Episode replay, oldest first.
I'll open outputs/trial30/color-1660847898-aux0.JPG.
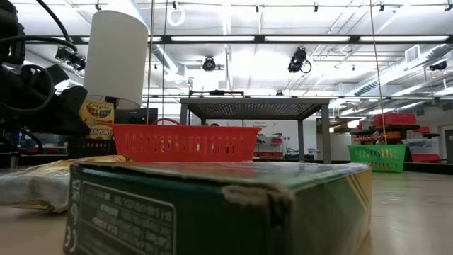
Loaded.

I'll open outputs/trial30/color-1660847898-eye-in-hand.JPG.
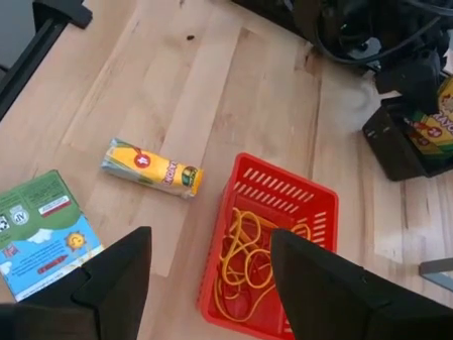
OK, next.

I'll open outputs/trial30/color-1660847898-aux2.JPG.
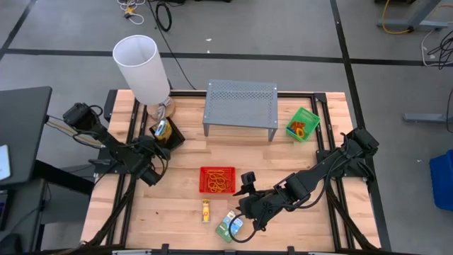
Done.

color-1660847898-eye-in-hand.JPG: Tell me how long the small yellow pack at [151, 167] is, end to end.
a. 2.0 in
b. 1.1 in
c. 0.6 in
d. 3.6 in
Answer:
d.
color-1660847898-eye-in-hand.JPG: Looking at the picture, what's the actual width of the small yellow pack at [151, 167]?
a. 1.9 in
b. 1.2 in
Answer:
b.
